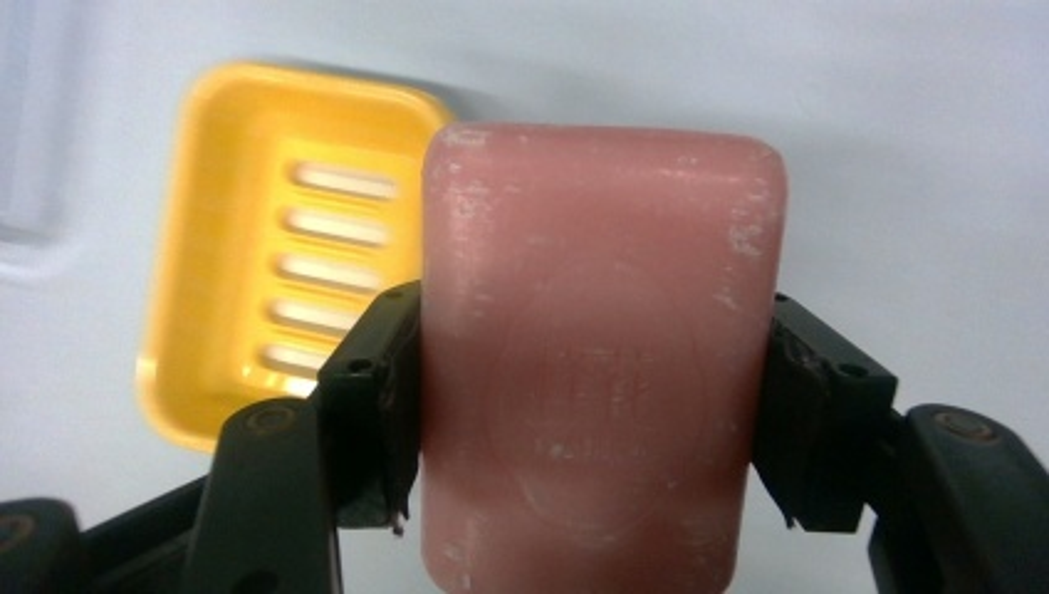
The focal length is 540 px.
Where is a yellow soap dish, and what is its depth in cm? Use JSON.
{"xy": [293, 231], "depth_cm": 19.8}
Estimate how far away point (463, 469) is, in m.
0.073
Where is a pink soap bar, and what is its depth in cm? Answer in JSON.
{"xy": [602, 233], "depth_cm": 6.5}
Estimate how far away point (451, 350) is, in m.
0.070
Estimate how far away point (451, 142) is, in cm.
6.6
